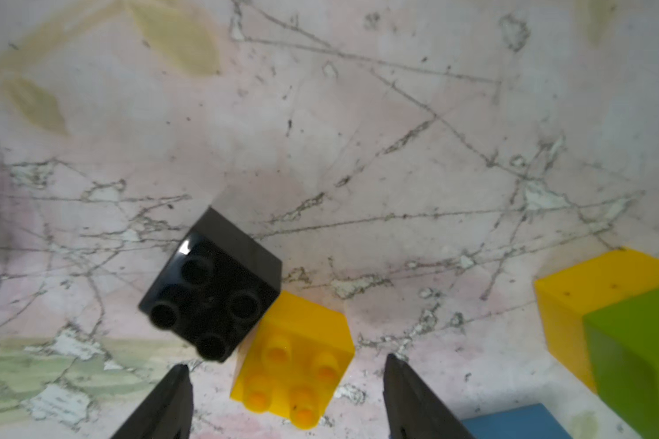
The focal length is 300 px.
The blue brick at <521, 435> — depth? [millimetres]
Approx. 112 millimetres.

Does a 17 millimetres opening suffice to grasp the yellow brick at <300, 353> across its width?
No.

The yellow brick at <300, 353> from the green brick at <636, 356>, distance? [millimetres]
Approx. 86 millimetres.

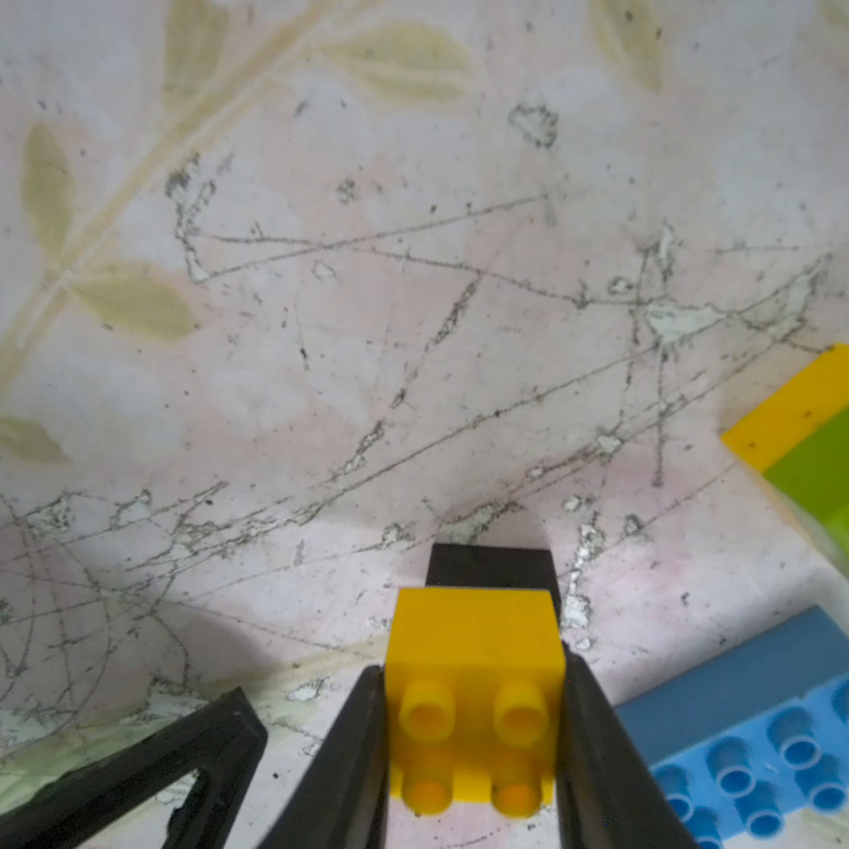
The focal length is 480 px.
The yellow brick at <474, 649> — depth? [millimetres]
Approx. 85 millimetres.

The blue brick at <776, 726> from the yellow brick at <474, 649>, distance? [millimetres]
Approx. 83 millimetres.

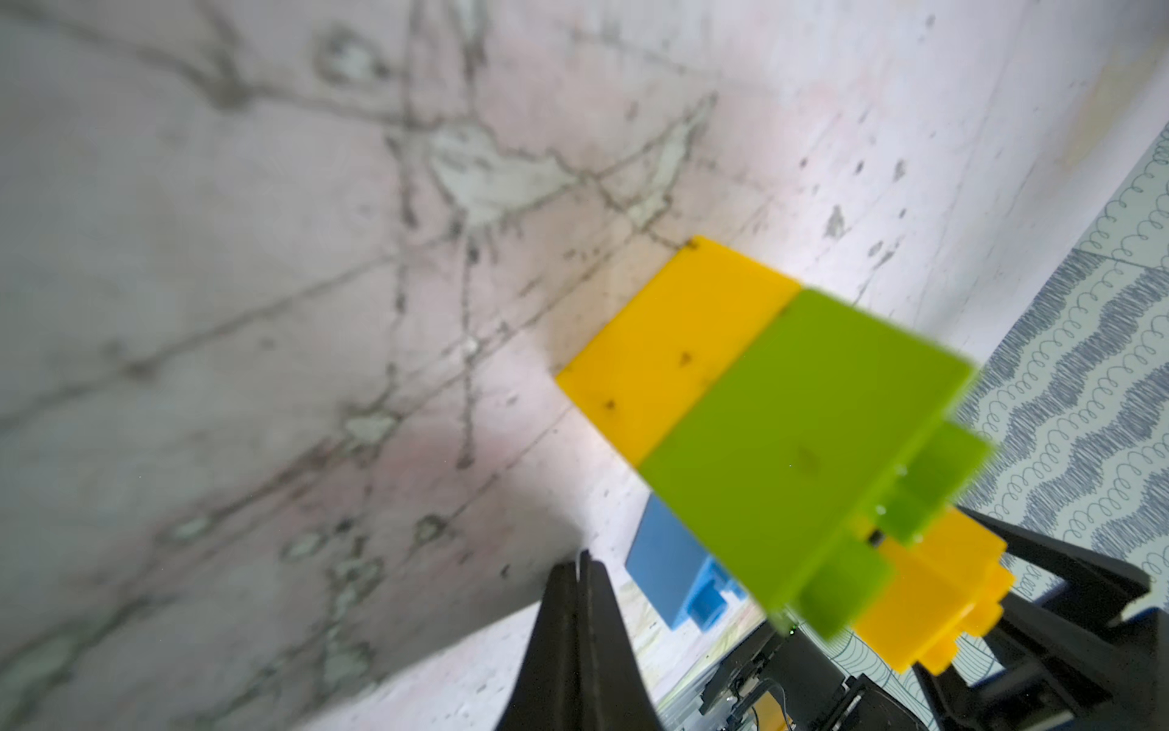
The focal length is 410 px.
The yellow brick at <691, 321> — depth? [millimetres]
Approx. 57 millimetres.

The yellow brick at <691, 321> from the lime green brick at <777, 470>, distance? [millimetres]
Approx. 22 millimetres.

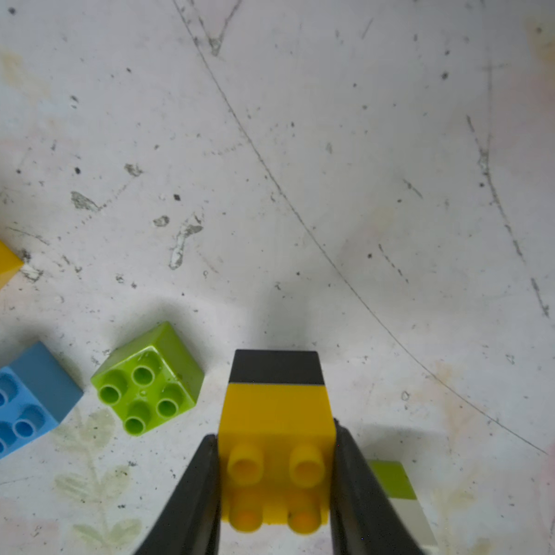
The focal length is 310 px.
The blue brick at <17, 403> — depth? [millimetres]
Approx. 128 millimetres.

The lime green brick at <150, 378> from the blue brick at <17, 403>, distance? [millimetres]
Approx. 57 millimetres.

